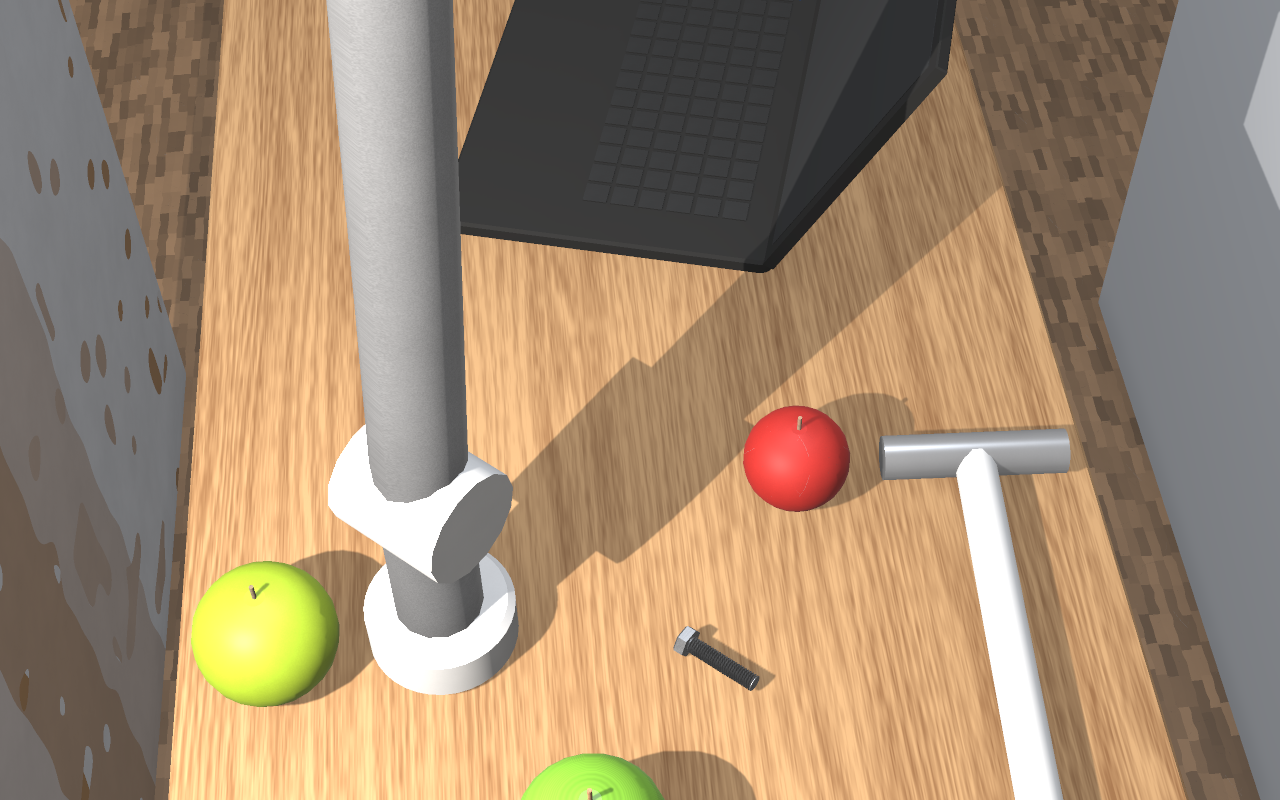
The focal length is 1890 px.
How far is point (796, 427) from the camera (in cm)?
109.1
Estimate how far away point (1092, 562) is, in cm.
110.0
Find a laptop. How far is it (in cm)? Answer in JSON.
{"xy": [690, 121], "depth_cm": 131.8}
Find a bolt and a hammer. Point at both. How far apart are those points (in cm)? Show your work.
Bolt: pixel (714, 658), depth ≈ 104.9 cm
Hammer: pixel (996, 573), depth ≈ 106.6 cm
Difference in the image plane ≈ 16.6 cm
Depth difference = 106.6 - 104.9 = 1.7 cm
Distance = √(difference in the image plane² + depth difference²) = √(16.6² + 1.7²) = 16.7 cm
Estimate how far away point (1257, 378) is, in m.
1.67
